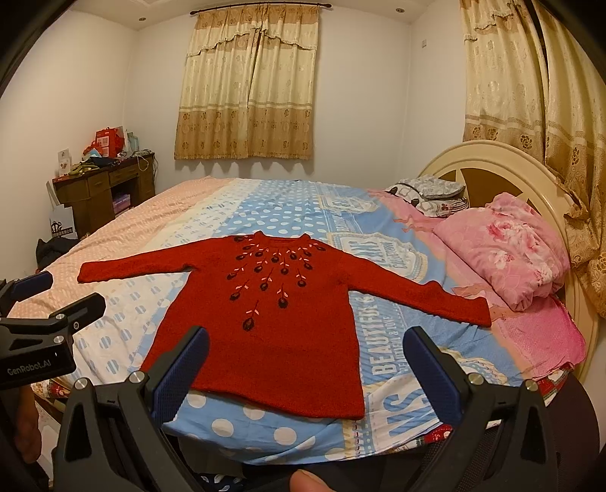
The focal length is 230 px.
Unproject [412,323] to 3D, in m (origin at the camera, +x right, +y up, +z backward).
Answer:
(0.220, -0.128, -0.430)

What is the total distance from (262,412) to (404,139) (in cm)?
254.2

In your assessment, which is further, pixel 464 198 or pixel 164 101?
pixel 164 101

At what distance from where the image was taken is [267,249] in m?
0.646

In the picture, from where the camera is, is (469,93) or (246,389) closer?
(246,389)

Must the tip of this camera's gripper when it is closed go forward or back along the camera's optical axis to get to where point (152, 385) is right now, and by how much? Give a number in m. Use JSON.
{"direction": "back", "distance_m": 0.068}

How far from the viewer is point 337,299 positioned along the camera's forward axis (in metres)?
0.470

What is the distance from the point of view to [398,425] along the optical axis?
0.266 metres

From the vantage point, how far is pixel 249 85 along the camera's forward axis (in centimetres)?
177.8

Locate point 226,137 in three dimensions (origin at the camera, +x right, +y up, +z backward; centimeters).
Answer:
(-80.5, 126.0, -204.2)

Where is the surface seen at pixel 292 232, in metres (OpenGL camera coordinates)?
(-0.040, 0.093, -0.767)

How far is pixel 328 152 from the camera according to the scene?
2.215 metres

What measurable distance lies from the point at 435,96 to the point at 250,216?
185.0 centimetres

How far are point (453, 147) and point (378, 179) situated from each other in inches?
43.74

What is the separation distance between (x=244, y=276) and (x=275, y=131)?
2.043 meters

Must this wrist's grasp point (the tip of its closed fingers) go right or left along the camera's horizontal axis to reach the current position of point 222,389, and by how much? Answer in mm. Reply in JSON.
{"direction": "left", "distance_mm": 120}

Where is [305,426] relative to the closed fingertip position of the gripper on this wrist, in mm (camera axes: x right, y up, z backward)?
(0, -196, -137)

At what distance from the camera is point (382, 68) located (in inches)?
67.20

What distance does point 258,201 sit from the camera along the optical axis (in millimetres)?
1057

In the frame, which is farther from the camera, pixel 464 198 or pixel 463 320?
pixel 464 198

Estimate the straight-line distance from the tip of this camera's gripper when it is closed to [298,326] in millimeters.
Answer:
286

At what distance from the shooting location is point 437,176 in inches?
58.52

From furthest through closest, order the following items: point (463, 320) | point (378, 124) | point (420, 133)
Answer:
point (378, 124) > point (420, 133) > point (463, 320)

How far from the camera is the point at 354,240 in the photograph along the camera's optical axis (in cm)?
75.5

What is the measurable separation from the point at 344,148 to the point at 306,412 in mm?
2385

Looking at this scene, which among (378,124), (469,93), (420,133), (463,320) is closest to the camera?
(463,320)

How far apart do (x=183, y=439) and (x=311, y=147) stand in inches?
95.59
